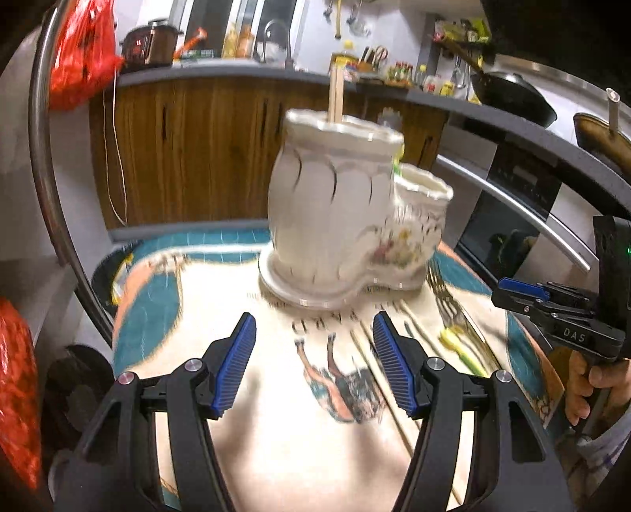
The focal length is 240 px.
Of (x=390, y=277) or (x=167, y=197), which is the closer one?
(x=390, y=277)

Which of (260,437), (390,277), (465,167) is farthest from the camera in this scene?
(465,167)

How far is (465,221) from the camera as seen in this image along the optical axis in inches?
21.91

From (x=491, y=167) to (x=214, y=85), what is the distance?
3.122 ft

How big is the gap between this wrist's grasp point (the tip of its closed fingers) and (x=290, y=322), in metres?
0.072

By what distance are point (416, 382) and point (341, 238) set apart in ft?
0.349

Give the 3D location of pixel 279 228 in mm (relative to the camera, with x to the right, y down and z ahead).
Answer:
(-24, -22, 175)

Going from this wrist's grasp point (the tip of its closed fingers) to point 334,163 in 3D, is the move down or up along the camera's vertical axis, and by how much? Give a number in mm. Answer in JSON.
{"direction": "up", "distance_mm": 91}

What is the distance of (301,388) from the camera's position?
152 millimetres

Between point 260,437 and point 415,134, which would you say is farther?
point 415,134

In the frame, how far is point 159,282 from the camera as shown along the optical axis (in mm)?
195

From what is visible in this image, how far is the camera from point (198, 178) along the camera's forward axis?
0.914 metres

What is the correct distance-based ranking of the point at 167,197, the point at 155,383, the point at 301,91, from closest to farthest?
the point at 155,383 → the point at 301,91 → the point at 167,197

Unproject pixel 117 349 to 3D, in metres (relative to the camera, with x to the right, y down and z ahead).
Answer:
(-0.160, 0.074, 0.140)

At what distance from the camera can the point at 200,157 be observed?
861mm

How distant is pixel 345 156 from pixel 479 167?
1.855ft

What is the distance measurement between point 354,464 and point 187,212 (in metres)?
1.120

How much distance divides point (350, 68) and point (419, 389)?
1557 mm

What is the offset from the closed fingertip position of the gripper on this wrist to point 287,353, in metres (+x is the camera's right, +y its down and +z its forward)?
(-0.019, 0.037, 0.043)

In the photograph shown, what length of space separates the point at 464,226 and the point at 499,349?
45.6 centimetres

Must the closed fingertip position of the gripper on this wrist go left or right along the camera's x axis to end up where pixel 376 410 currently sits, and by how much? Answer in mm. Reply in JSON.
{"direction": "right", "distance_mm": 45}

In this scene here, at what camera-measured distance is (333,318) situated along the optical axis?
0.687 ft

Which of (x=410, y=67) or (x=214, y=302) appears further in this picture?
(x=410, y=67)

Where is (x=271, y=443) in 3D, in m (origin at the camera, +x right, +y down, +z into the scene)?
(-0.025, 0.113, 0.115)

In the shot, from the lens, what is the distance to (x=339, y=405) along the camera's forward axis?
0.145 metres

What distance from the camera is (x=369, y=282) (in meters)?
0.227

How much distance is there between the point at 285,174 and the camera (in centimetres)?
15.2
